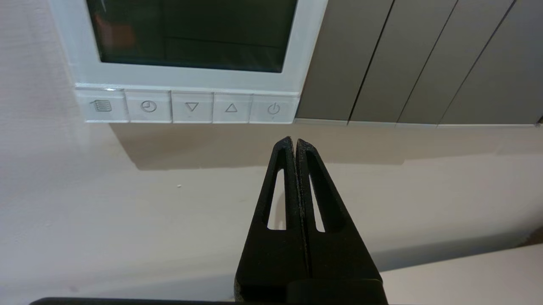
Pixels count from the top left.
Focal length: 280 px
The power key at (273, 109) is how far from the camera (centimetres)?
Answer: 12.5 centimetres.
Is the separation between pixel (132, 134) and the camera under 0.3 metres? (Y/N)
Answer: Y.
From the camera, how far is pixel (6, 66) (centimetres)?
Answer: 10.2 centimetres.
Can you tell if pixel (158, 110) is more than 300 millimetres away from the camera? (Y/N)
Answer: N.
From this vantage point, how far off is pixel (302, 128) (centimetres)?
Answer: 15.6 centimetres.
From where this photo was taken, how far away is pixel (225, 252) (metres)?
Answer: 0.228 metres.
